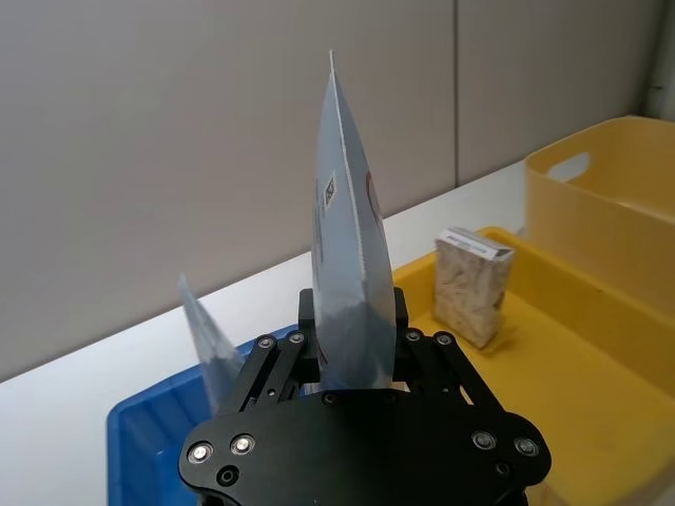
| pixel (307, 334) depth | 160 mm |
| camera distance difference pixel (413, 201) vs pixel (245, 402) | 539 mm |
| closest to lens, pixel (418, 344) or pixel (490, 314) | pixel (418, 344) |
